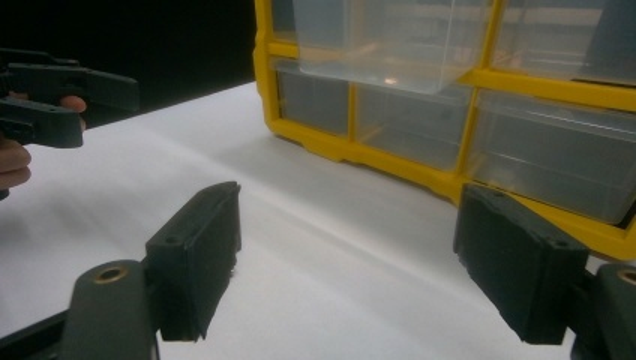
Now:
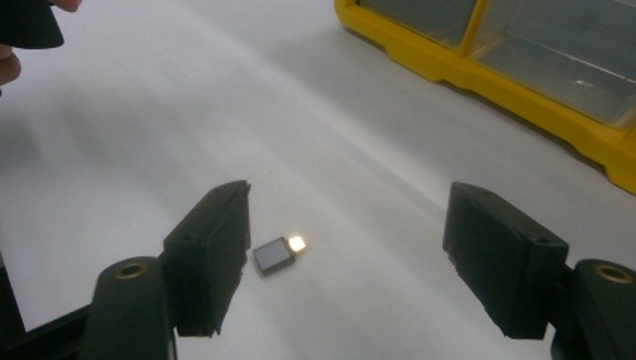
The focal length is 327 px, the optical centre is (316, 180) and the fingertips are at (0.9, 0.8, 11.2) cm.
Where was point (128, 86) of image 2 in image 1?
[107, 184]
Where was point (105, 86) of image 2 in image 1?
[89, 186]
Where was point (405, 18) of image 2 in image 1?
[313, 123]
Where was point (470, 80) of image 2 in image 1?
[359, 156]
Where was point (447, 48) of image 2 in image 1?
[342, 138]
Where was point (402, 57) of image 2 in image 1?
[315, 148]
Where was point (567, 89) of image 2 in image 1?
[417, 152]
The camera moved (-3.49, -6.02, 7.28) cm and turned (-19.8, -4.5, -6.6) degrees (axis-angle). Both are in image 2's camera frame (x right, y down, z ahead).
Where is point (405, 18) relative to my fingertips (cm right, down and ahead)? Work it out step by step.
Match in image 1: (313, 123)
Lens distortion: small
Corrected for the turn = (313, 123) rotated by (19.8, 4.5, 6.6) degrees = (355, -5)
Disparity in x = 355 − 405 = -50 px
Pixels from centre = 355 − 316 = 39 px
Depth = (focal length × move right − pixels from centre × move ahead) / disparity = (327 × (-3.49) − 39 × 7.28) / (-50) = (-1141.23 − 283.92) / (-50) = -1425.15 / (-50) = 28.5 cm
Right of the camera = (x − centre x) × depth / focal length = (405 − 316) × 28.5 / 327 = 7.8 cm
Down from the camera = (y − centre y) × depth / focal length = (18 − 180) × 28.5 / 327 = -14.1 cm
Offset = (right, down, depth) − fingertips = (7.8, -14.1, 28.5) − (0.9, 0.8, 11.2) = (6.9, -14.9, 17.3) cm
Would closing now pinch that exact spot? no
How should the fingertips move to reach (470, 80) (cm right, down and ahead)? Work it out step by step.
Match in image 1: (359, 156)
Lens distortion: small
Corrected for the turn = (359, 156) rotated by (19.8, 4.5, 6.6) degrees = (400, 41)
Disparity in x = 400 − 470 = -70 px
Pixels from centre = 400 − 316 = 84 px
Depth = (focal length × move right − pixels from centre × move ahead) / disparity = (327 × (-3.49) − 84 × 7.28) / (-70) = (-1141.23 − 611.52) / (-70) = -1752.75 / (-70) = 25.0 cm
Right of the camera ≈ 11.9 cm
Down from the camera ≈ -7.8 cm
Offset = (right, down, depth) − fingertips = (11.9, -7.8, 25.0) − (0.9, 0.8, 11.2) = (11.0, -8.6, 13.8) cm
Would closing now pinch that exact spot? no
